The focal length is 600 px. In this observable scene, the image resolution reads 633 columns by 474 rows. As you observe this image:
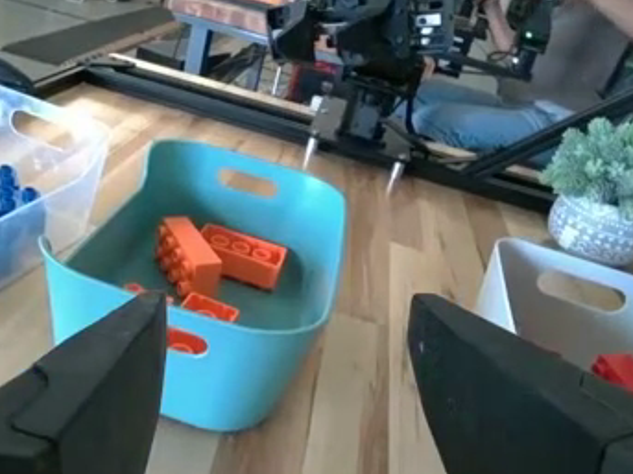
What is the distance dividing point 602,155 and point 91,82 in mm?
587

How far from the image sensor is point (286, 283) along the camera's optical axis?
435 millimetres

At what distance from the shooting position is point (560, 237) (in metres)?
0.645

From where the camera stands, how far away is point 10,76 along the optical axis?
58.5cm

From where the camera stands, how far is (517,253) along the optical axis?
0.424 m

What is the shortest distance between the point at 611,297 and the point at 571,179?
179mm

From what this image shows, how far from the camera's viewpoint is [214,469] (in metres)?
0.282

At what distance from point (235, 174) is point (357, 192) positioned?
22.9cm

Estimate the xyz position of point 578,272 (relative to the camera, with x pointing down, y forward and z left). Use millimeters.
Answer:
(23, 424, -174)

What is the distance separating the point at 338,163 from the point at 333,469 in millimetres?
455

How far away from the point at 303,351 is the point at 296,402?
0.233ft

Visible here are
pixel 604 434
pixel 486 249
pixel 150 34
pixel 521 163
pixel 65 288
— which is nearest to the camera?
pixel 604 434

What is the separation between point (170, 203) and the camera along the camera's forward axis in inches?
17.10

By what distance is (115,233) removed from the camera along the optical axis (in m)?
0.369

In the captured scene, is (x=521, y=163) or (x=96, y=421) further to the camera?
(x=521, y=163)

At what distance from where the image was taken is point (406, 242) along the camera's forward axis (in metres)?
0.565

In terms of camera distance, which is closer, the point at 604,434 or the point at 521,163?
the point at 604,434

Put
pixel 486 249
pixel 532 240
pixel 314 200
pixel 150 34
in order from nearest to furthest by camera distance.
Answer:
pixel 314 200
pixel 486 249
pixel 532 240
pixel 150 34

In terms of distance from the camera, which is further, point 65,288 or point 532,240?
point 532,240

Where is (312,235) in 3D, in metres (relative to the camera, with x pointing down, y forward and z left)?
(-0.002, 0.431, 0.004)

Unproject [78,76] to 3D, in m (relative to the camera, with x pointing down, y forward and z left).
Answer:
(-0.202, 0.716, 0.300)

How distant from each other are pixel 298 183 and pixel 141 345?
0.354 m

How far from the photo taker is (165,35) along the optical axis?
12.409 feet
